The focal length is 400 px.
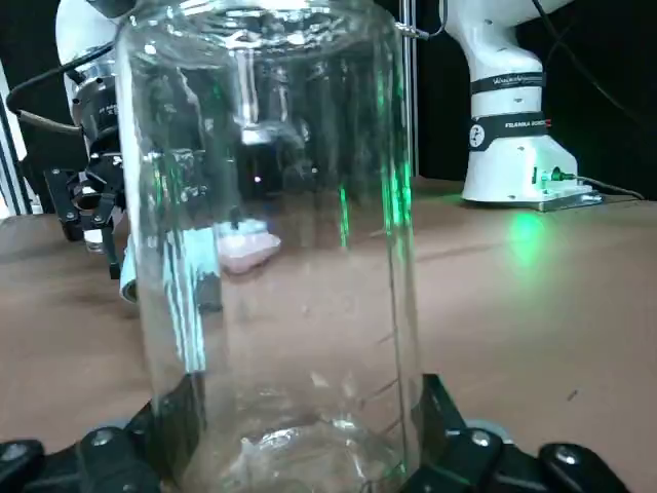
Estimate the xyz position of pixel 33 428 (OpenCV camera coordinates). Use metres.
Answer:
(-0.145, 0.086, 0.192)

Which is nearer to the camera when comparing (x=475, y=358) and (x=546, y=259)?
(x=475, y=358)

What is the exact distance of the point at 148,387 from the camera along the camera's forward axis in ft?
0.724

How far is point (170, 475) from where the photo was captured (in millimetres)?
111

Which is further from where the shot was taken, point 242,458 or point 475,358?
point 475,358

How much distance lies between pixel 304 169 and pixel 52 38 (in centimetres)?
124.9

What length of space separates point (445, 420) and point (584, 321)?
0.660ft

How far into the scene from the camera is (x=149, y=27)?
0.093 metres

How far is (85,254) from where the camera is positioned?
0.567 meters

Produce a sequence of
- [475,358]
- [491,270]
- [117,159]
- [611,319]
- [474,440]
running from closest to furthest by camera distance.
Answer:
[474,440] → [475,358] → [611,319] → [117,159] → [491,270]

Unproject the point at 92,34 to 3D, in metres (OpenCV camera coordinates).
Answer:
(-0.229, -0.210, 0.381)

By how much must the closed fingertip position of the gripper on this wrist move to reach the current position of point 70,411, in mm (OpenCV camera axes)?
(-126, 31, 47)

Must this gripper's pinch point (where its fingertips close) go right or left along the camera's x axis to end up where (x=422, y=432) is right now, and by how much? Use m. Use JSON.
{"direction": "right", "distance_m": 0.037}

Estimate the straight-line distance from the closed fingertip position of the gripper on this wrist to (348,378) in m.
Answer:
0.046

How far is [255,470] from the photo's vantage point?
108 millimetres

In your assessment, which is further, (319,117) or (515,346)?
(515,346)

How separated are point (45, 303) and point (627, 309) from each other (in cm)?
48.2

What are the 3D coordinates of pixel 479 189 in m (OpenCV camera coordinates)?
(0.253, -0.106, 0.671)

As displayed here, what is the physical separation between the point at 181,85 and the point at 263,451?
0.098 m

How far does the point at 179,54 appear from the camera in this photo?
0.312 ft

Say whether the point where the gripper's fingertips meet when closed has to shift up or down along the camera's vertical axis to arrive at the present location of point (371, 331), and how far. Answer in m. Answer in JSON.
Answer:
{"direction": "up", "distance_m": 0.028}

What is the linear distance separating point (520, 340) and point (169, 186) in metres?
0.223

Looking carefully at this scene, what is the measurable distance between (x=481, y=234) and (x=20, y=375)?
18.73 inches

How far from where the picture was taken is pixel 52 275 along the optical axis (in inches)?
18.20

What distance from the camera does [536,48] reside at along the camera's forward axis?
64.5 centimetres

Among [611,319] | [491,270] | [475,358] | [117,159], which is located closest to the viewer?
[475,358]

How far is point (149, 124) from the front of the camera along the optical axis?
0.097 metres
